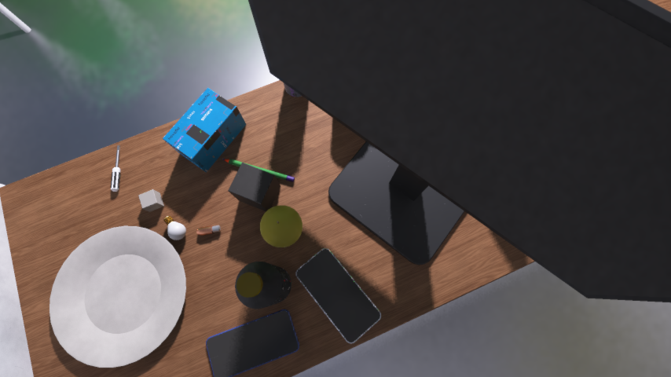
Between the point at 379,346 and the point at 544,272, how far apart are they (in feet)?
2.223

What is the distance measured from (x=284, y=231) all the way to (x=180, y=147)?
0.232m

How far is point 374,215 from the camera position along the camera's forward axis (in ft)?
2.030

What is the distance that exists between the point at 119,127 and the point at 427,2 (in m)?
1.572

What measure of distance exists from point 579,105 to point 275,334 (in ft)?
1.691

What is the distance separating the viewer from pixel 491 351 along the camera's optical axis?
1.239 meters

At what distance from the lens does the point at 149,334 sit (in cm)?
56.2

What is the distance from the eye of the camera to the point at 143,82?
4.999 feet

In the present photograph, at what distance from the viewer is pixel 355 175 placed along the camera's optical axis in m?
0.639

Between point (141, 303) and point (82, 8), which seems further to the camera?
point (82, 8)

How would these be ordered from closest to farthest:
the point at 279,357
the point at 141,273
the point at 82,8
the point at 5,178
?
the point at 279,357 → the point at 141,273 → the point at 5,178 → the point at 82,8

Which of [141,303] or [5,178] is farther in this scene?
[5,178]

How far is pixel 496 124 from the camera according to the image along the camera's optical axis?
304 millimetres

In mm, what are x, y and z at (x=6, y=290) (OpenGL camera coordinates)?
(-551, -172, -570)

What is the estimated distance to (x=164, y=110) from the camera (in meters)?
1.488

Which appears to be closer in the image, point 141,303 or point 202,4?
point 141,303

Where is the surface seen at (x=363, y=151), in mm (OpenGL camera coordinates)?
(52, 68, -651)

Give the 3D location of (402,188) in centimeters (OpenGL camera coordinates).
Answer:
(11.8, 0.1, -60.9)

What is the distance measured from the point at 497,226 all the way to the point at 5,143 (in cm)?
190.4

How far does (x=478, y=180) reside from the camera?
0.400 metres

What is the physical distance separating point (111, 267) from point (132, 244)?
0.172ft

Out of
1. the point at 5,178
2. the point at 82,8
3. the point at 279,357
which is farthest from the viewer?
the point at 82,8

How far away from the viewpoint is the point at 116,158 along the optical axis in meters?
0.646
